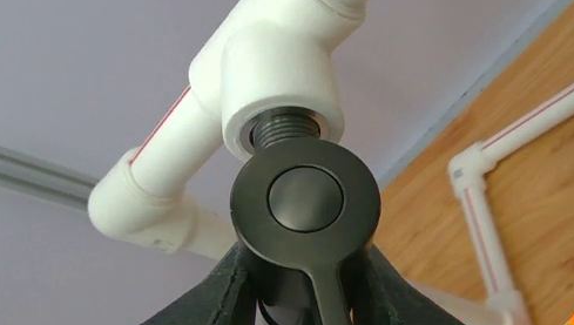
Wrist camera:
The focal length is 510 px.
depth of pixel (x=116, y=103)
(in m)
About 0.567 m.
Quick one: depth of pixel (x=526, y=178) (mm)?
About 508 mm.
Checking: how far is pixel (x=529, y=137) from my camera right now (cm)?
About 51.1 cm.
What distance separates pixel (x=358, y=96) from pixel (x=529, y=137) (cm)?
About 20.3 cm.
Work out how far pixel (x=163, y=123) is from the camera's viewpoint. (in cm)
About 21.3 cm.
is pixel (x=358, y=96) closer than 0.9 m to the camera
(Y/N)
Y.
